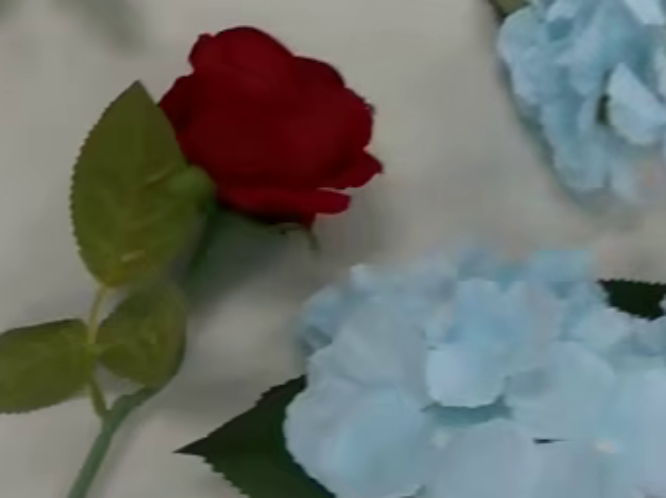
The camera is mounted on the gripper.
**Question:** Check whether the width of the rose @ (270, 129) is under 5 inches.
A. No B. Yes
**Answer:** B

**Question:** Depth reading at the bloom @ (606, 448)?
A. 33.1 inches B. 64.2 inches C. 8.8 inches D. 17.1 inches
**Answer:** C

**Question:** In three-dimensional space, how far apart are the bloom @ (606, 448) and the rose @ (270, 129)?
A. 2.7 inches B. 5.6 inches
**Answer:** B

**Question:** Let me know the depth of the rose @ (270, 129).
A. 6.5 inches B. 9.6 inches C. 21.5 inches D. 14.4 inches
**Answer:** B

